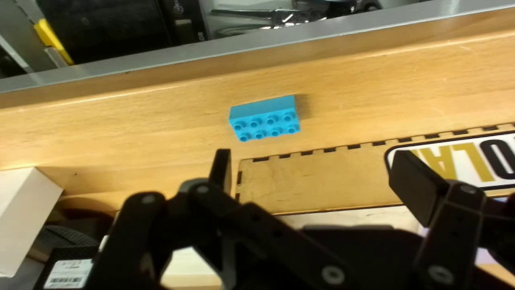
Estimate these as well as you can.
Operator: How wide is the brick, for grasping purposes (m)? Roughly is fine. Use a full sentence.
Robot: The brick is roughly 0.04 m across.
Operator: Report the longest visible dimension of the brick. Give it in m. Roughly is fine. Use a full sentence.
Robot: In the real world, the longest dimension of the brick is about 0.07 m.
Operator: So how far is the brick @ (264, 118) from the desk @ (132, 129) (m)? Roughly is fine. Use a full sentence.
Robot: Between the brick and the desk, the distance is 0.16 m.
